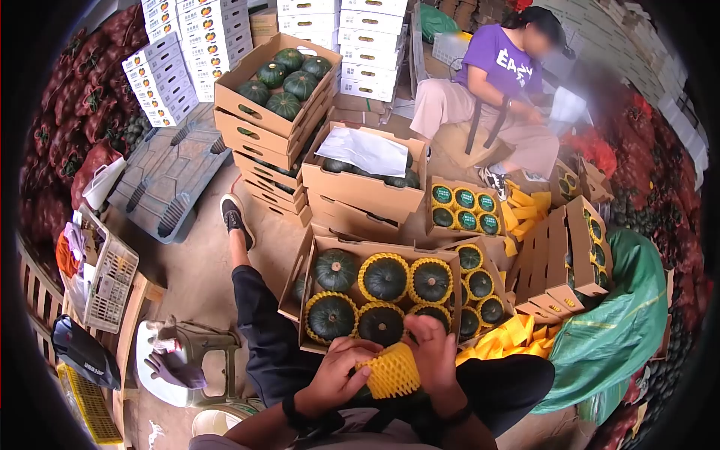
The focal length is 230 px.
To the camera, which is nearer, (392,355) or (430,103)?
(392,355)

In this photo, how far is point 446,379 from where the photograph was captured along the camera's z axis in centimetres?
26.6

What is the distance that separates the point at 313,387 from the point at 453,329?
34.9cm

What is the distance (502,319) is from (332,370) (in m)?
0.708

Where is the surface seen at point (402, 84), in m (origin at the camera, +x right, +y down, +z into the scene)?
(0.241, -0.949, 1.390)

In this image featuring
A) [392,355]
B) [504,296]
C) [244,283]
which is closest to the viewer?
[392,355]

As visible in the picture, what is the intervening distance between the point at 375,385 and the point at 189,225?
969 millimetres

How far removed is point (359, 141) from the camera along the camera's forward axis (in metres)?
0.693

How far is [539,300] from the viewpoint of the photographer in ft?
1.933

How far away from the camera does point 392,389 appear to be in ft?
0.806

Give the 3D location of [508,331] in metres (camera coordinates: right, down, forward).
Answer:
(0.532, 0.416, 0.681)

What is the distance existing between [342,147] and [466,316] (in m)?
0.677

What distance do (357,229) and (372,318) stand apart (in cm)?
42.7

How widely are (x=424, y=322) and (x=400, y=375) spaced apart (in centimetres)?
10.3

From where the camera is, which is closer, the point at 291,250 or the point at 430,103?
the point at 430,103

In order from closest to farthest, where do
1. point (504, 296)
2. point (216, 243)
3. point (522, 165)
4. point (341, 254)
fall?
point (341, 254)
point (504, 296)
point (216, 243)
point (522, 165)

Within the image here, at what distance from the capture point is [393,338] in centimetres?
45.5

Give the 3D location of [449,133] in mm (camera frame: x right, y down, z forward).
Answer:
(409, -438, 1039)

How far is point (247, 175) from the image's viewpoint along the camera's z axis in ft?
2.402

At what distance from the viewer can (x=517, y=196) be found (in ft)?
3.230

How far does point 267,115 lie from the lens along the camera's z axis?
487 millimetres

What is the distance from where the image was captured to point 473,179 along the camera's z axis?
41.52 inches

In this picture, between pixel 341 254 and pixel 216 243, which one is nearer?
pixel 341 254
